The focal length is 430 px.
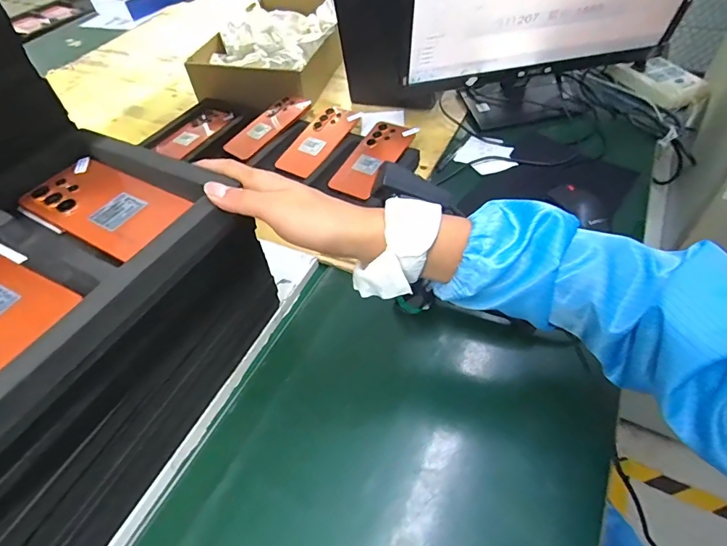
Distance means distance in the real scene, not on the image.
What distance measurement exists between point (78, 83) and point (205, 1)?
479 millimetres

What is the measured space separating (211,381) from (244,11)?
98.2 cm

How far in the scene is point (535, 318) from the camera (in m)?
0.38

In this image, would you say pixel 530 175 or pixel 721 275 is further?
pixel 530 175

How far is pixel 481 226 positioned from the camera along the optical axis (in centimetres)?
36.1

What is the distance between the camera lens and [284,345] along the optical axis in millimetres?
533

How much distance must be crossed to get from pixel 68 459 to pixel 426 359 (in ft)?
1.23

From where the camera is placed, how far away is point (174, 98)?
978 millimetres

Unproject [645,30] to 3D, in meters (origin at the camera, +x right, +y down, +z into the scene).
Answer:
(0.525, -0.451, 0.808)

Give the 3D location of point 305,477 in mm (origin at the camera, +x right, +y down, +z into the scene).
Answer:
(-61, 218, 454)

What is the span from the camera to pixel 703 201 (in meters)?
0.67

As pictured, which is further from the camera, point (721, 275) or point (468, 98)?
point (468, 98)

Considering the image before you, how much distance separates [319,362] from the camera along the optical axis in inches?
20.81

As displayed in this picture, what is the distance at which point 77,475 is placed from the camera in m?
0.34

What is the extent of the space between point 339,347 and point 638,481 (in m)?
0.98

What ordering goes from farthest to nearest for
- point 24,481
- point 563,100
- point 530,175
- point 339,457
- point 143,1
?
point 143,1
point 563,100
point 530,175
point 339,457
point 24,481

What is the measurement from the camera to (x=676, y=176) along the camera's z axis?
856 mm

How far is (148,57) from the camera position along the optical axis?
1.11m

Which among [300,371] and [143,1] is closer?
[300,371]

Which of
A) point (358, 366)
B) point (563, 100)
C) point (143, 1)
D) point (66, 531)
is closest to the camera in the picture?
point (66, 531)

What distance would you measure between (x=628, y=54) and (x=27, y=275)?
104.0cm

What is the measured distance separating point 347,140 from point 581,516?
62.7 centimetres

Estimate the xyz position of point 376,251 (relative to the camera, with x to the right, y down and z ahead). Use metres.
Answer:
(0.011, -0.017, 0.351)
